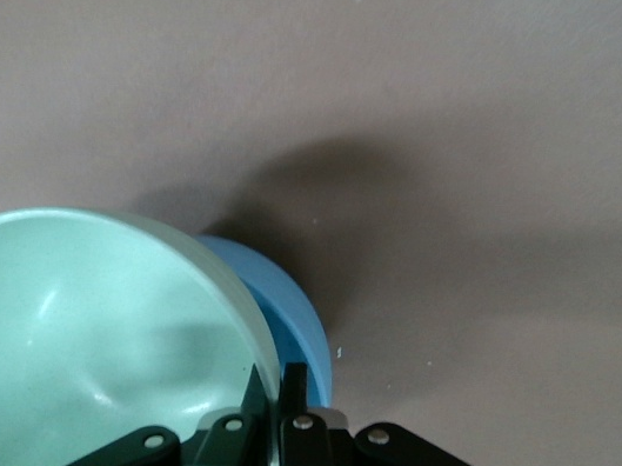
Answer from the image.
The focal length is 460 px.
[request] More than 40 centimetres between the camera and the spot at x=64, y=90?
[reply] no
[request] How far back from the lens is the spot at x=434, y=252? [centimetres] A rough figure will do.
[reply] I'd estimate 21 centimetres.
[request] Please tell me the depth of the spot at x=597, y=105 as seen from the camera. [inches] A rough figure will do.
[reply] It's roughly 7 inches from the lens.
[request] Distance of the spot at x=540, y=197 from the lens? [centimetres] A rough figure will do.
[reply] Depth: 19 centimetres.
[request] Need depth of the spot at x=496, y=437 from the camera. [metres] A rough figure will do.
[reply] It's about 0.24 metres away.
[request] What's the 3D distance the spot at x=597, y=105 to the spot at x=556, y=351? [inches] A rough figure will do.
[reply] Around 4 inches, point to point.
